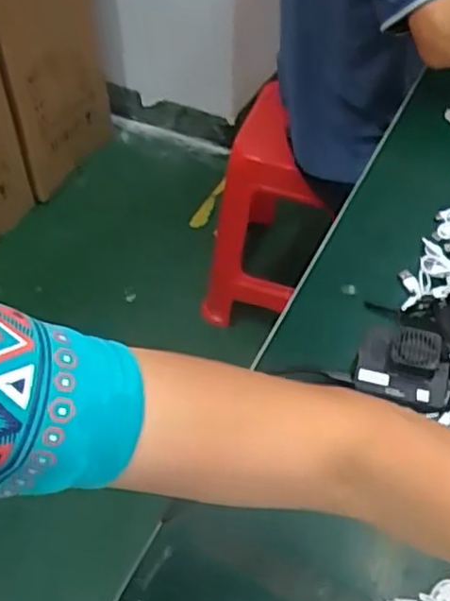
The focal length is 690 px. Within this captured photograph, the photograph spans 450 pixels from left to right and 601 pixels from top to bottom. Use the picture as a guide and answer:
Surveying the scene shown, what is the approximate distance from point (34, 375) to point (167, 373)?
2.61 inches

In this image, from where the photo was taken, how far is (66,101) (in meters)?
1.627

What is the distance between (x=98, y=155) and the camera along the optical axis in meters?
1.804

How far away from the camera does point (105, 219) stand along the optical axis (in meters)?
1.691

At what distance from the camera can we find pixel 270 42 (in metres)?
1.656

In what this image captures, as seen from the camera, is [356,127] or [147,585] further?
[356,127]

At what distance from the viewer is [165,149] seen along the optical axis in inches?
71.91

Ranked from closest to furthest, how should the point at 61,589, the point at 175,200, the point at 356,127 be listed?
the point at 61,589, the point at 356,127, the point at 175,200

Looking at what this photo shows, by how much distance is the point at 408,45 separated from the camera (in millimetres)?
932

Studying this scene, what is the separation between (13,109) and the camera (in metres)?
1.475

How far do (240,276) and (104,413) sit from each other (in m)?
1.120

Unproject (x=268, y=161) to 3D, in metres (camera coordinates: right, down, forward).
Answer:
(0.079, -0.243, 1.237)

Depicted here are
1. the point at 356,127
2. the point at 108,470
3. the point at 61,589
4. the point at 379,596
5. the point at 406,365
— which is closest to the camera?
the point at 108,470

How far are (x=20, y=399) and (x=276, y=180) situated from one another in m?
0.980

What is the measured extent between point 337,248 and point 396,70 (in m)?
0.378

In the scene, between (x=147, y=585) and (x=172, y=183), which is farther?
(x=172, y=183)

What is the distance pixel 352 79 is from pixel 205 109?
34.55 inches

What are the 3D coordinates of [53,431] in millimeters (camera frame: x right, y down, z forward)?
(-74, 57, 303)

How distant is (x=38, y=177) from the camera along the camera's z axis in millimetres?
1627

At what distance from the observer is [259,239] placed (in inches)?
61.04

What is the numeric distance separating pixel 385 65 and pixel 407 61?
3.6cm

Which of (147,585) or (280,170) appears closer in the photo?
(147,585)

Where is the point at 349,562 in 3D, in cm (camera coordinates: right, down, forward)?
(9.4, 19.9, 50.1)
